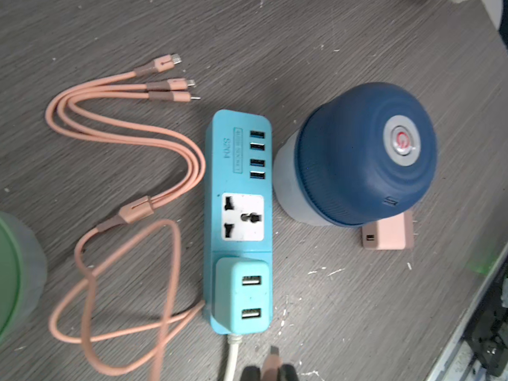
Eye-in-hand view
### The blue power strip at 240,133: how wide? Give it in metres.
0.051 m

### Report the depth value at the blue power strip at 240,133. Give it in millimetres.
219 mm

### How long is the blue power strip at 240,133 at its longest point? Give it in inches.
5.9 in

